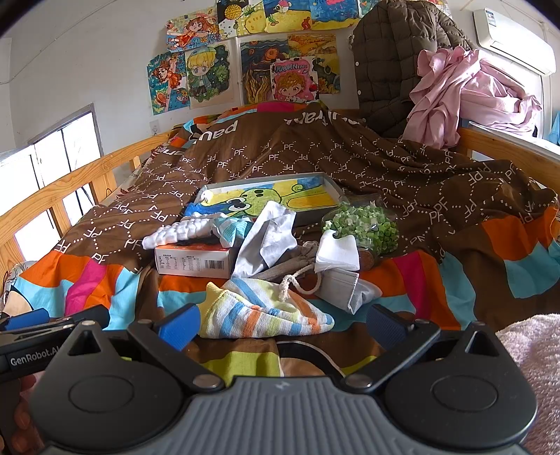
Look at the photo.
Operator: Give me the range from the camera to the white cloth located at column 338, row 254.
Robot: 35.3 centimeters
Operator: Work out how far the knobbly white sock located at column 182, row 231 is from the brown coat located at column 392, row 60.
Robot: 97.8 centimeters
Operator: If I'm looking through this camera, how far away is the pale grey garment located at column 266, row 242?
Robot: 37.1 centimeters
